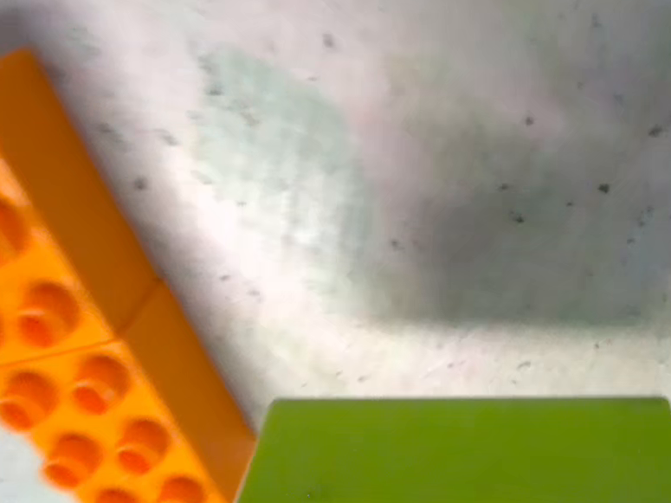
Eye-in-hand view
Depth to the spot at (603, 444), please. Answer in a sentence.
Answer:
It's 82 millimeters away.
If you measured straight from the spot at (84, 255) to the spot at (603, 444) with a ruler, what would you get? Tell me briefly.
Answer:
Somewhere around 92 millimeters.
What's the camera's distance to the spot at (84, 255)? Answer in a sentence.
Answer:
It's 115 millimeters away.
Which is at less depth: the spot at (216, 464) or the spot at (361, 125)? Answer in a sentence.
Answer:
Pretty sure it's the spot at (361, 125).
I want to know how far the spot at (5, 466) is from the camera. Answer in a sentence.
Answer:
Its depth is about 177 millimeters.
